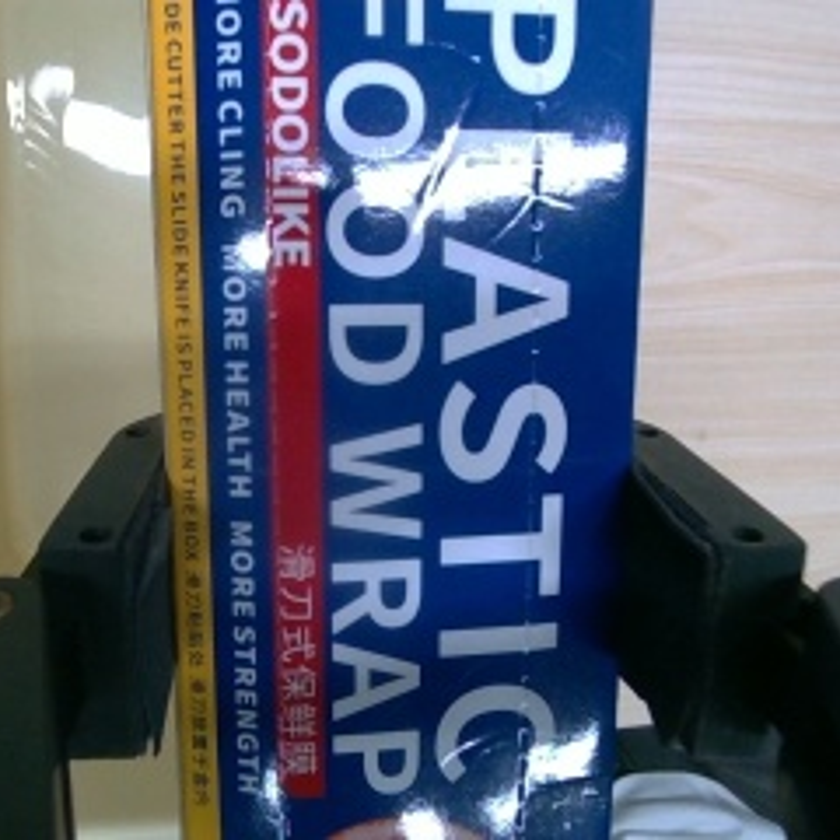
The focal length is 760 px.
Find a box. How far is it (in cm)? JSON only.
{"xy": [397, 141], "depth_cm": 8.0}
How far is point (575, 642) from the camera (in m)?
0.089
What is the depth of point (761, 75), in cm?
32.2
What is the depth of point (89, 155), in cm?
29.4
